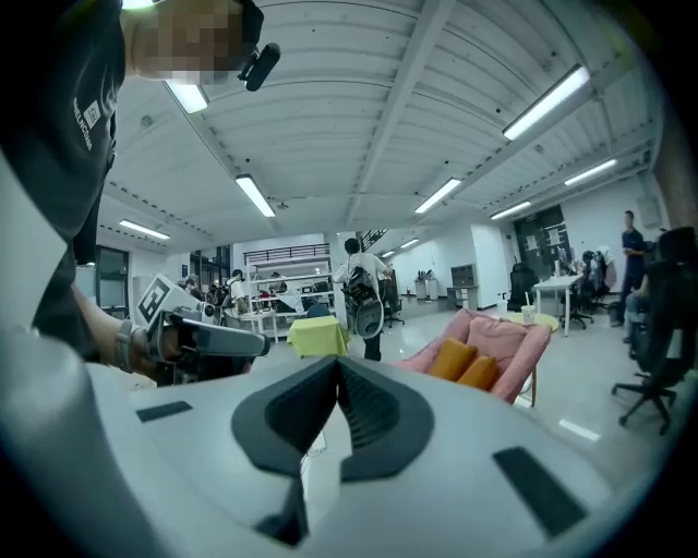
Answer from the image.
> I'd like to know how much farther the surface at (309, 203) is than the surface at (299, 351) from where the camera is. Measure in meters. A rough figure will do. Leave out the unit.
1.2
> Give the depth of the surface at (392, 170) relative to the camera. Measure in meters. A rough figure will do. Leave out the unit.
2.3
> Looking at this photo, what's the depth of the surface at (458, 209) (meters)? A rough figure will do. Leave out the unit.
3.7
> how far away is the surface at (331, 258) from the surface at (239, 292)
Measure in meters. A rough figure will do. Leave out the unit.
2.2
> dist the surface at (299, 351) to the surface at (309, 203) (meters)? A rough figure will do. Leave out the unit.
2.6
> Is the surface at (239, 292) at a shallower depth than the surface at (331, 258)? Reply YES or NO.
YES
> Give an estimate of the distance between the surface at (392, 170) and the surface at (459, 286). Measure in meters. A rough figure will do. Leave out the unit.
3.7
